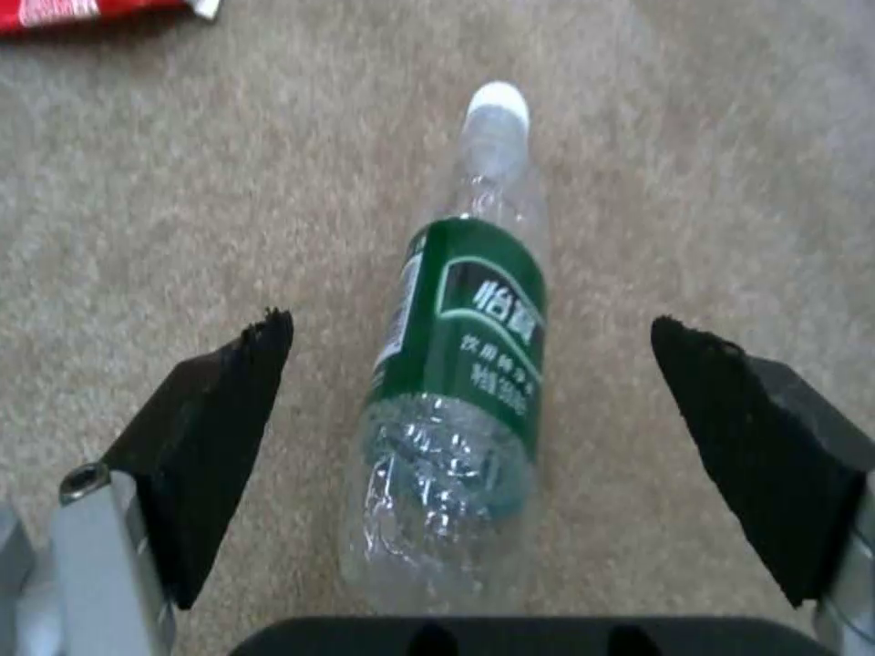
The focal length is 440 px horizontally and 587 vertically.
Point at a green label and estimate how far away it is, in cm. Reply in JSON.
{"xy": [466, 326], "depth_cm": 14.1}
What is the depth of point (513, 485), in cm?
13.5
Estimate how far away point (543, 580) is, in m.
0.175
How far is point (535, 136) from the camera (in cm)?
26.1
